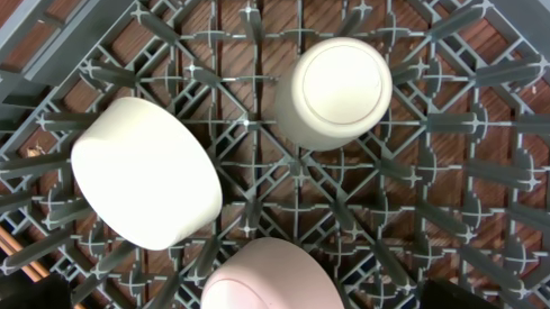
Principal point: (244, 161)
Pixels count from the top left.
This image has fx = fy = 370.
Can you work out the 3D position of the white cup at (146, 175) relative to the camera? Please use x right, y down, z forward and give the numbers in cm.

(-6.2, 0.9, 23.2)

